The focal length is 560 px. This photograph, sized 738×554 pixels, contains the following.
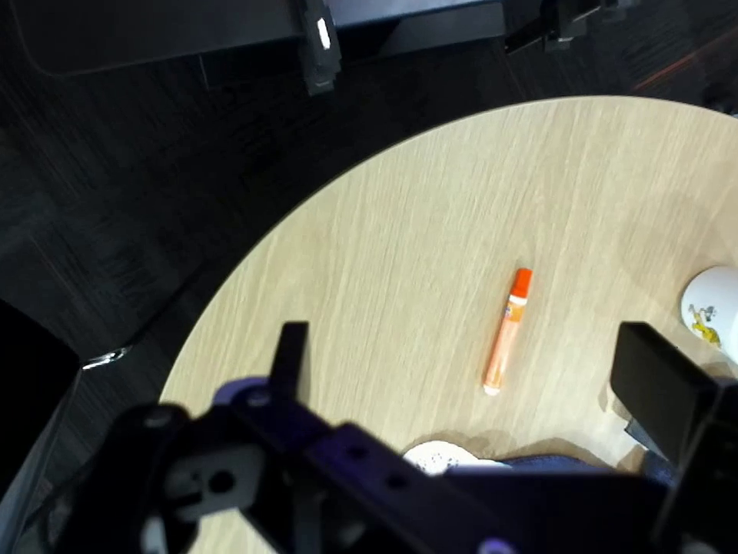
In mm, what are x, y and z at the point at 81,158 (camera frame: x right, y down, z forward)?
(-605, -249, 1173)

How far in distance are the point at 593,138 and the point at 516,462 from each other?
336 mm

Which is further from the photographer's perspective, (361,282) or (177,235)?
(177,235)

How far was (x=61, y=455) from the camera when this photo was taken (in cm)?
133.8

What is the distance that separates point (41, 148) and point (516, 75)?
1.01 metres

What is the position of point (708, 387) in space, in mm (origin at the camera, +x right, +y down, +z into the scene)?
(75, 24, 127)

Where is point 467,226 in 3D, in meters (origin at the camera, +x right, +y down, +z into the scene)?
(0.093, -0.048, 0.537)

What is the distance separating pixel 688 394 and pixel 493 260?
426mm

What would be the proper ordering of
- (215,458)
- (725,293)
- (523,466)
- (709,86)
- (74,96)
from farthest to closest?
(709,86) > (74,96) > (523,466) > (725,293) > (215,458)

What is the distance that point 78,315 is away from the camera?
4.109 feet

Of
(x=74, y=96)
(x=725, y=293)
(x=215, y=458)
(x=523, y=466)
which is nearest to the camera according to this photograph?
(x=215, y=458)

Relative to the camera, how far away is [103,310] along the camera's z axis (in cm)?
125.7

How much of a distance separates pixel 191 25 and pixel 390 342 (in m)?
0.33

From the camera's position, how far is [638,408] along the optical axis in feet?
0.49

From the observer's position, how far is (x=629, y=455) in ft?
2.03

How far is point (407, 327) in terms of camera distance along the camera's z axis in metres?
0.56

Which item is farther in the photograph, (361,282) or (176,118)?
(176,118)

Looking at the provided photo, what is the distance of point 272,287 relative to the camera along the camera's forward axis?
529mm

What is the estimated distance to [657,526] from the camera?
0.07 m

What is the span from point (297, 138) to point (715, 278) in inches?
34.47

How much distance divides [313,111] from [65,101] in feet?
1.66

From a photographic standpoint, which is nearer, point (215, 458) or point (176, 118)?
point (215, 458)

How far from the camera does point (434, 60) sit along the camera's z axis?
3.945ft
